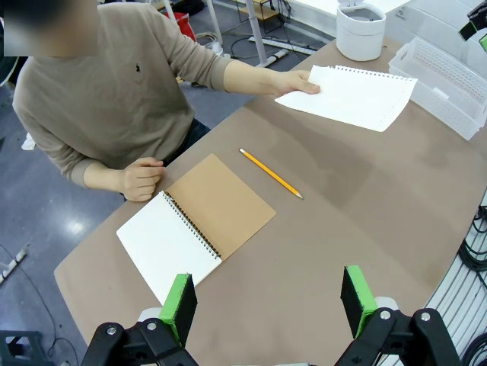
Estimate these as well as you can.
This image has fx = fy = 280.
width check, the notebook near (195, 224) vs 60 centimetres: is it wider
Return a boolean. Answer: False
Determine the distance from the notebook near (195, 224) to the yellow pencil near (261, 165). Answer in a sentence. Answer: The Euclidean distance from the notebook near (195, 224) to the yellow pencil near (261, 165) measures 18.3 centimetres.
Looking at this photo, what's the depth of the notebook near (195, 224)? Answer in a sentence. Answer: As far as I can tell, the notebook near (195, 224) is 54.5 centimetres from the camera.
